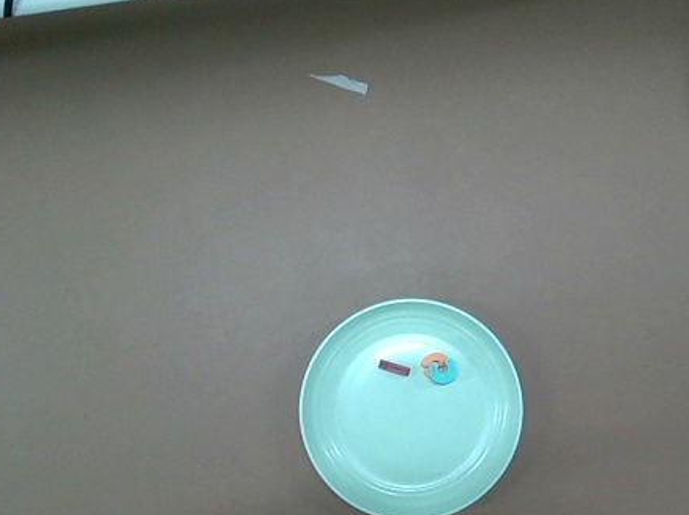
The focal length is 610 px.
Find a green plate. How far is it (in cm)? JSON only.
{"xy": [409, 446], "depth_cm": 55.9}
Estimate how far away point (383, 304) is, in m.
0.537
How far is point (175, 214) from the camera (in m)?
0.553
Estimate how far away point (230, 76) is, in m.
0.557
